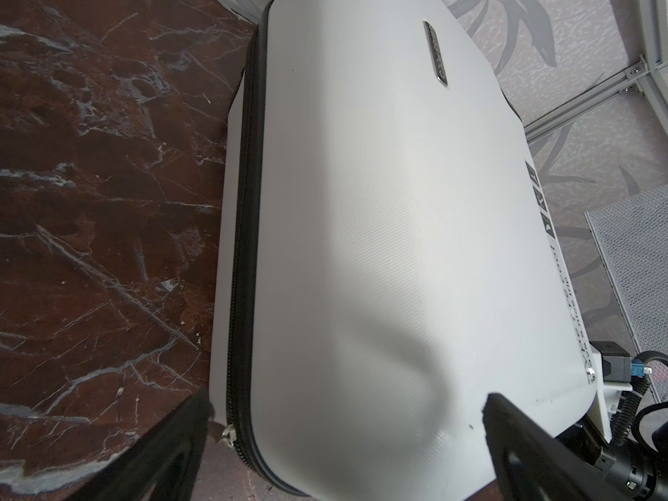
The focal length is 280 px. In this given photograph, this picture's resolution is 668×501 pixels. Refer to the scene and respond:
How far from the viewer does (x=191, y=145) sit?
0.30m

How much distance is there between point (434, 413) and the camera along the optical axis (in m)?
0.11

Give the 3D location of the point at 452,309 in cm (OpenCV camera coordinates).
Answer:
(5.2, 2.4, 12.1)

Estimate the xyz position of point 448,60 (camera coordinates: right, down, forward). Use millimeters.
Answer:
(84, -131, 203)

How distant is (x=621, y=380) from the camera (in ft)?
0.90

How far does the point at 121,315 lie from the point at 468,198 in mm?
264

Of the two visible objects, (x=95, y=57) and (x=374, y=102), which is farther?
(x=95, y=57)

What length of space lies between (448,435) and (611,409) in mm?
320

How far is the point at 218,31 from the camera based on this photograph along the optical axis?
36.5 centimetres

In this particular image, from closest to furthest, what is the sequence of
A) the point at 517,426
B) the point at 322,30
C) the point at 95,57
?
1. the point at 517,426
2. the point at 322,30
3. the point at 95,57

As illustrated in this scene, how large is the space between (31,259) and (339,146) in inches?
9.25

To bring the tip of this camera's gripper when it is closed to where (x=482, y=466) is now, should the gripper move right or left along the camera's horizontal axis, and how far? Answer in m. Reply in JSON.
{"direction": "right", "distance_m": 0.060}

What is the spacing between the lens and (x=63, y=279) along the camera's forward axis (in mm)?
214

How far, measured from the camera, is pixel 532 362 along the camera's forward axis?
0.496 feet

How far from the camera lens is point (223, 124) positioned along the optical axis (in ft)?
1.09

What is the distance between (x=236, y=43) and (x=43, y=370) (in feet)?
1.25

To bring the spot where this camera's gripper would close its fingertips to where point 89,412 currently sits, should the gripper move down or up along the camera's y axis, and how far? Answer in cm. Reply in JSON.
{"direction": "down", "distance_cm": 5.5}

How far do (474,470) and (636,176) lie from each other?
0.80 m

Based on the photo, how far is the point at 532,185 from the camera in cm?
24.9

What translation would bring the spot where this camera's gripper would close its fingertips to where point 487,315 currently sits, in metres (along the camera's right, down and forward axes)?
(0.072, -0.021, 0.040)

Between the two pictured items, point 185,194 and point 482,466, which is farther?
point 185,194

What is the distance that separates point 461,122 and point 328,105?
102 millimetres

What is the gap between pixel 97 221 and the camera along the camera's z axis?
23.6 cm

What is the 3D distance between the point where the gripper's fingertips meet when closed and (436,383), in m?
0.04

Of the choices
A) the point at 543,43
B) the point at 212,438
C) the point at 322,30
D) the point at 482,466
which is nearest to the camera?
the point at 482,466

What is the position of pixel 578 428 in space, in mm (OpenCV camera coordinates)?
(263, 179, 292)

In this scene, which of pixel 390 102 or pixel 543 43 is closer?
pixel 390 102
